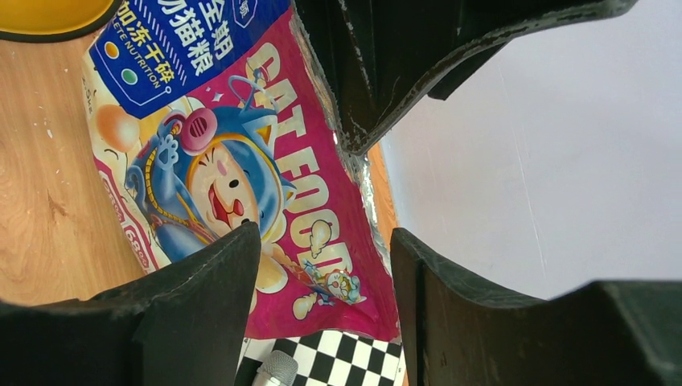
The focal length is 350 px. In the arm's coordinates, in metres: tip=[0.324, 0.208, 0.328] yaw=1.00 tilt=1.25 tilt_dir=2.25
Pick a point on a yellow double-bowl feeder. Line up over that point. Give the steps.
Yellow double-bowl feeder: pixel (36, 20)
Going straight down, the gripper lands at: (136, 257)
Gap right in the image ≈ -0.118 m
Gap up in the image ≈ 0.223 m
Image right, in the arm's axes = (cos(yaw), sin(yaw)) = (cos(1.00), sin(1.00)) = (0.540, 0.841)
Image up, in the arm's axes = (-sin(yaw), cos(yaw)) = (-0.841, 0.540)
Move = gap right × image right + gap up × image up = -0.118 × (0.540, 0.841) + 0.223 × (-0.841, 0.540) = (-0.251, 0.021) m
Target = tip + move = (0.324, 0.208) + (-0.251, 0.021) = (0.073, 0.229) m
Length of the move = √((-0.251)² + 0.021²) = 0.252 m
Lined up before the move (within 0.02 m)? 0.252 ≥ 0.02, so no
